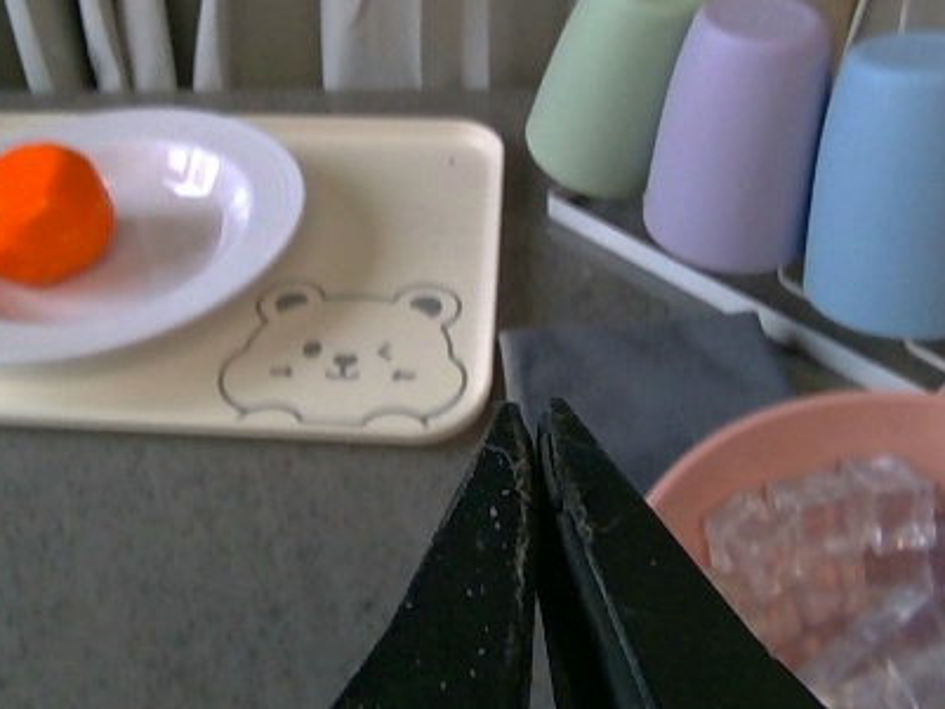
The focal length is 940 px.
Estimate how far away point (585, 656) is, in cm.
7.7
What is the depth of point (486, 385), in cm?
42.2
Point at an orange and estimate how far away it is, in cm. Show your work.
Location: (36, 217)
Endpoints: (3, 153), (65, 277)
Span in pixels = √((65 − 3)² + (277 − 153)²) = 139 px
Physical span ≈ 7.0 cm
Distance from the camera = focal length × physical span / span in pixels = 940 × 7.0 / 139 = 47.3 cm
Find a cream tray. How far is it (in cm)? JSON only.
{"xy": [387, 276], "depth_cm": 49.8}
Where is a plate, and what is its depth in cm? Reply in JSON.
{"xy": [208, 194], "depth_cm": 54.8}
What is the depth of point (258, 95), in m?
0.68
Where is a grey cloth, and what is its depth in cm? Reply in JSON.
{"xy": [653, 385], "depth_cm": 40.6}
